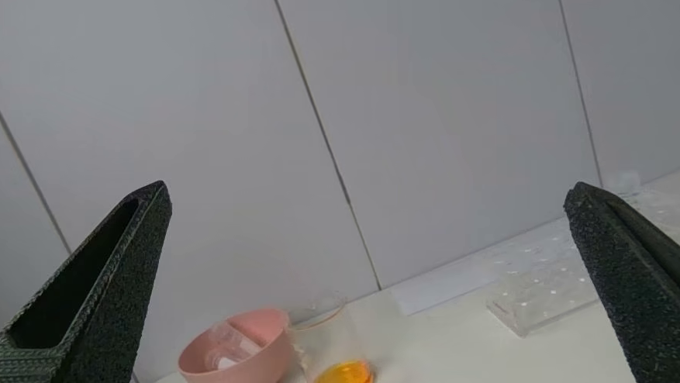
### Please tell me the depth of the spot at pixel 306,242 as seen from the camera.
76 centimeters.

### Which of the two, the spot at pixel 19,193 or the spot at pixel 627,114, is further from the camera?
The spot at pixel 627,114.

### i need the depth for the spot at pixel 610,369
45 centimeters.

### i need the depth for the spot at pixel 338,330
52 centimeters.

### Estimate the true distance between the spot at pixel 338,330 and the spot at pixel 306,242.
25 centimeters.

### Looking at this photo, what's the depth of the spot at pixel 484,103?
76 centimeters.

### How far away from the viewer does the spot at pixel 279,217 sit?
74 centimeters.

